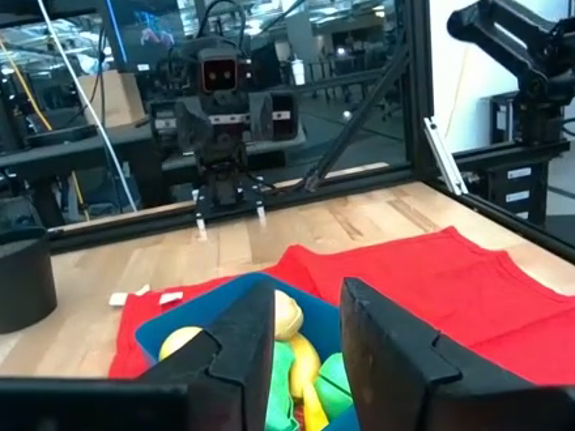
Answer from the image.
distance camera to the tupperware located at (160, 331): 0.349 m
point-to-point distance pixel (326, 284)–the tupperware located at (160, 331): 0.204 m
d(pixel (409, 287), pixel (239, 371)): 0.424 m
